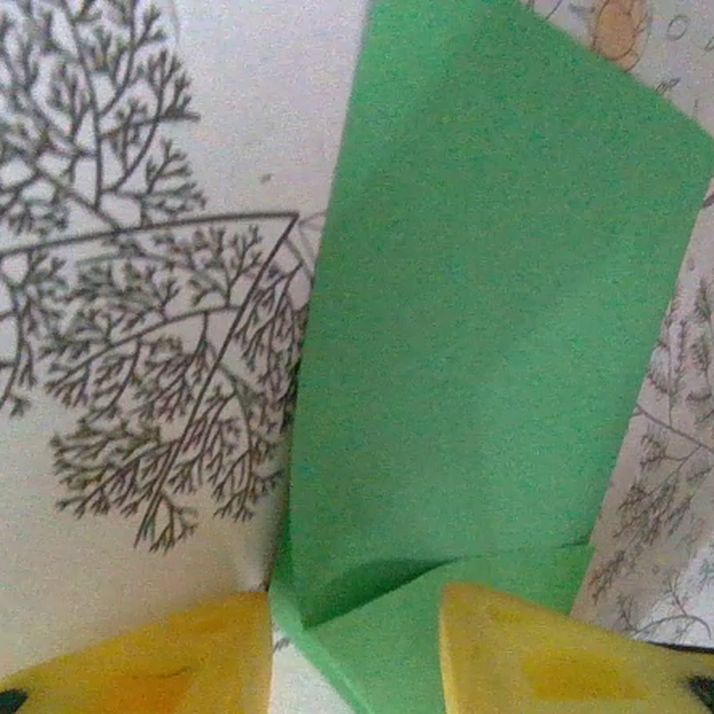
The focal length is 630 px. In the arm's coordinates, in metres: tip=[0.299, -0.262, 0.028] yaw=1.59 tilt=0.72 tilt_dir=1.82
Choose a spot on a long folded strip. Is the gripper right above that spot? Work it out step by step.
Long folded strip: pixel (484, 322)
Spot straight below the gripper: (311, 583)
Error right in the picture ≈ 0.039 m
Error up in the picture ≈ 0.038 m
Picture right, in the arm's axes = (cos(yaw), sin(yaw)) = (cos(1.59), sin(1.59)) = (-0.019, 1.000)
Picture up, in the arm's axes = (-sin(yaw), cos(yaw)) = (-1.000, -0.019)
Move = error right · picture right + error up · picture up = 0.039 · (-0.019, 1.000) + 0.038 · (-1.000, -0.019) = (-0.039, 0.038) m
New position = tip + move = (0.299, -0.262) + (-0.039, 0.038) = (0.260, -0.224) m
Length of the move = √((-0.039)² + 0.038²) = 0.054 m
Lined up (within 0.02 m)? 0.054 ≥ 0.02, so no
